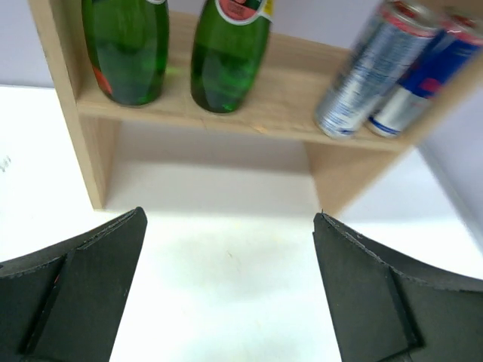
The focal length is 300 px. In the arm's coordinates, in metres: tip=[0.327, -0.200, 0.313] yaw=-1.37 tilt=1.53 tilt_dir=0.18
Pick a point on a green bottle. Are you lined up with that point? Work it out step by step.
Green bottle: at (126, 32)
Where the gripper would land if lowered straight down: (171, 328)
Error right in the image ~ -0.086 m
Error up in the image ~ 0.155 m
Image right, in the arm's axes = (cos(yaw), sin(yaw)) = (cos(-1.37), sin(-1.37)) = (0.199, -0.980)
Image up, in the arm's axes = (-sin(yaw), cos(yaw)) = (0.980, 0.199)
Move = error right * image right + error up * image up = -0.086 * (0.199, -0.980) + 0.155 * (0.980, 0.199) = (0.135, 0.115) m
New position = tip + move = (0.327, -0.200) + (0.135, 0.115) = (0.462, -0.085) m
Length of the move = sqrt(0.135**2 + 0.115**2) = 0.177 m
Lined up (within 0.02 m)? 0.177 >= 0.02, so no
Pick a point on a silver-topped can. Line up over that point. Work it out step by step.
Silver-topped can: at (401, 28)
Where the gripper would land if lowered straight down: (171, 328)
Error right in the image ~ 0.125 m
Error up in the image ~ 0.167 m
Image right, in the arm's axes = (cos(yaw), sin(yaw)) = (cos(-1.37), sin(-1.37)) = (0.199, -0.980)
Image up, in the arm's axes = (-sin(yaw), cos(yaw)) = (0.980, 0.199)
Move = error right * image right + error up * image up = 0.125 * (0.199, -0.980) + 0.167 * (0.980, 0.199) = (0.189, -0.089) m
New position = tip + move = (0.327, -0.200) + (0.189, -0.089) = (0.516, -0.289) m
Length of the move = sqrt(0.189**2 + (-0.089)**2) = 0.209 m
Lined up before the move (within 0.02 m)? 0.209 >= 0.02, so no
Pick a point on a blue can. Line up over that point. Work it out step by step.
Blue can: at (458, 41)
Where the gripper would land if lowered straight down: (171, 328)
Error right in the image ~ 0.193 m
Error up in the image ~ 0.184 m
Image right, in the arm's axes = (cos(yaw), sin(yaw)) = (cos(-1.37), sin(-1.37)) = (0.199, -0.980)
Image up, in the arm's axes = (-sin(yaw), cos(yaw)) = (0.980, 0.199)
Move = error right * image right + error up * image up = 0.193 * (0.199, -0.980) + 0.184 * (0.980, 0.199) = (0.219, -0.153) m
New position = tip + move = (0.327, -0.200) + (0.219, -0.153) = (0.546, -0.353) m
Length of the move = sqrt(0.219**2 + (-0.153)**2) = 0.267 m
Lined up before the move (within 0.02 m)? 0.267 >= 0.02, so no
